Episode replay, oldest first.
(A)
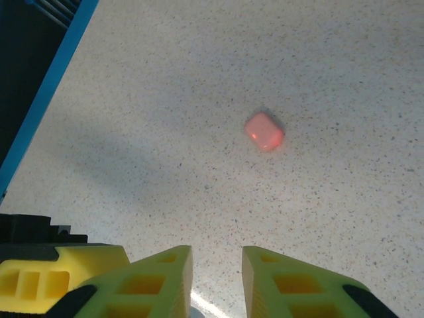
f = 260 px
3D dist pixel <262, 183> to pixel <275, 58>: 210 mm
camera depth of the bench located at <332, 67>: 394 mm
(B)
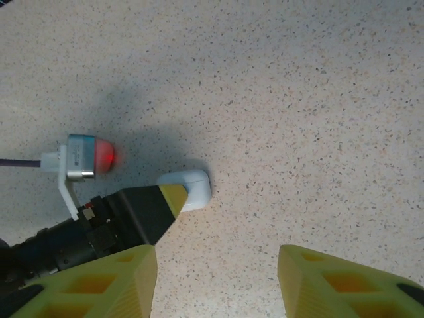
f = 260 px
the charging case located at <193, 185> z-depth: 290 mm
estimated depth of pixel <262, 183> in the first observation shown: 397 mm
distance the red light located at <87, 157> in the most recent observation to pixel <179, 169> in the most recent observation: 110 mm
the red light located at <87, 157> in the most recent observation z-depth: 236 mm
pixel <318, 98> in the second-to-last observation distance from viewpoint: 392 mm
